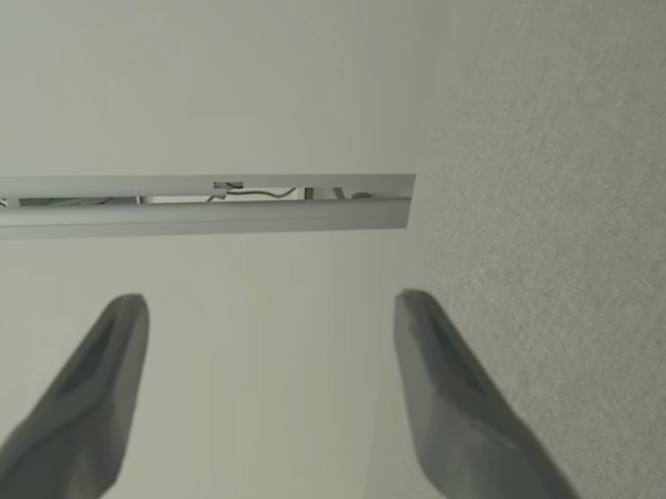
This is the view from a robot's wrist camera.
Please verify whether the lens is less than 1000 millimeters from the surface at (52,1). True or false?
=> true
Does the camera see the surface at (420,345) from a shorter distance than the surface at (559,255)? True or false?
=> true
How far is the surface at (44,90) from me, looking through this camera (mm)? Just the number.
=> 590
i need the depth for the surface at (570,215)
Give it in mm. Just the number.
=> 202
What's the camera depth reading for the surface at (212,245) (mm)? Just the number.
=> 728
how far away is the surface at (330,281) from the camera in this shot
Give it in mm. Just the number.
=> 791
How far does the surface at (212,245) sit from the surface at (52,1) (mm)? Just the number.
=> 320
